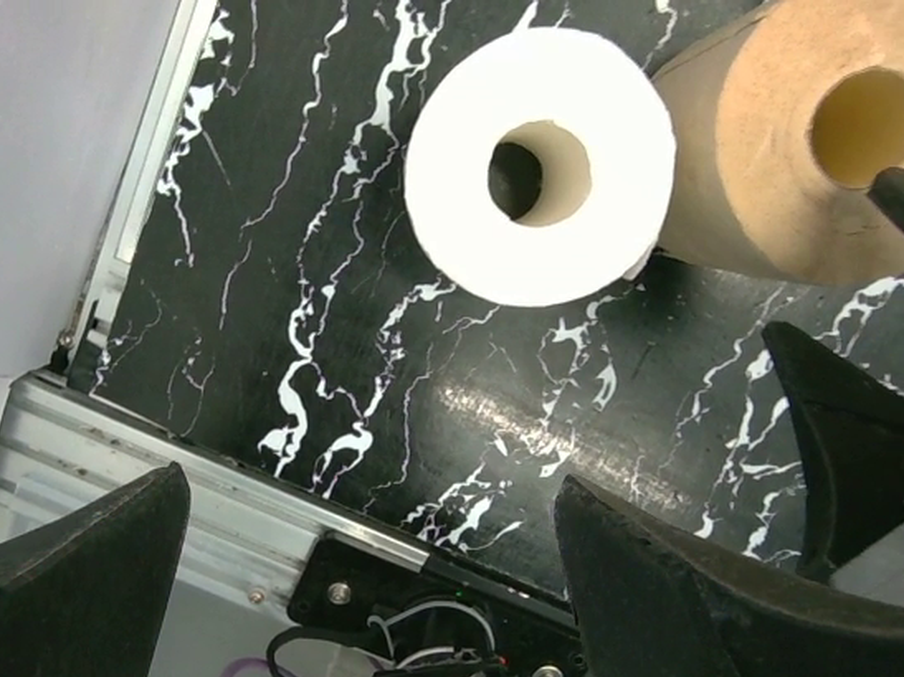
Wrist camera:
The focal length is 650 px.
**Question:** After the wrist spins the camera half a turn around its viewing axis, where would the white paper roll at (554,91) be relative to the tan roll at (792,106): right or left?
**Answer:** right

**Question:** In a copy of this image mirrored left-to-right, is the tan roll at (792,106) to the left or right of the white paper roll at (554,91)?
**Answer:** left

